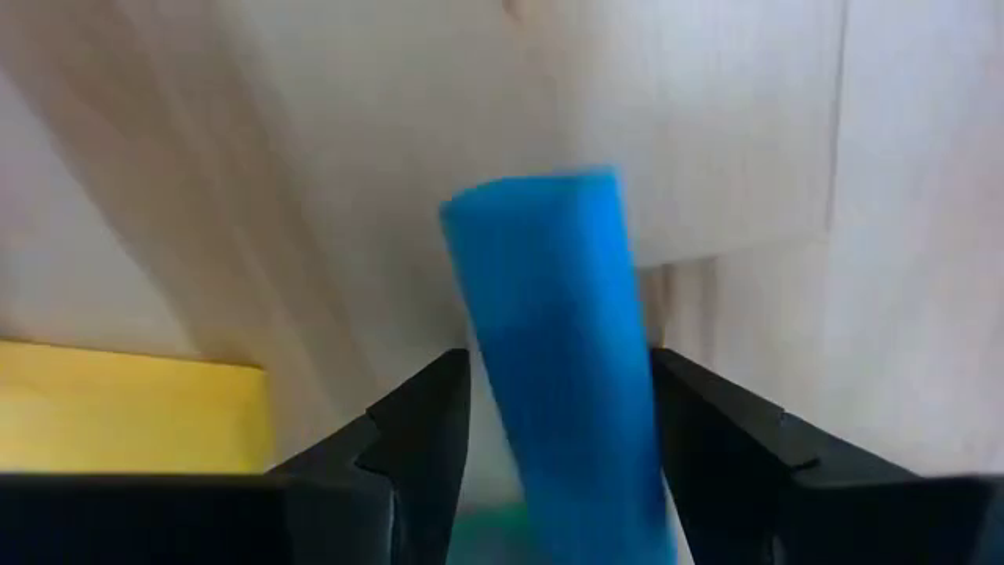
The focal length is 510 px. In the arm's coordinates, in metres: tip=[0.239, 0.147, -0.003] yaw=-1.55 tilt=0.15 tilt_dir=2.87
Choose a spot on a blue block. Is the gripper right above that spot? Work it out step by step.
Blue block: pixel (556, 346)
Spot straight below the gripper: (558, 373)
Gap right in the image ~ -0.002 m
Gap up in the image ~ 0.018 m
Image right, in the arm's axes = (cos(yaw), sin(yaw)) = (cos(-1.55), sin(-1.55)) = (0.021, -1.000)
Image up, in the arm's axes = (-sin(yaw), cos(yaw)) = (1.000, 0.021)
Move = gap right * image right + gap up * image up = -0.002 * (0.021, -1.000) + 0.018 * (1.000, 0.021) = (0.018, 0.002) m
Goal = tip + move = (0.239, 0.147) + (0.018, 0.002) = (0.257, 0.149) m
Distance to move = sqrt(0.018**2 + 0.002**2) = 0.018 m
Lined up (within 0.02 m)? 0.018 < 0.02, so yes
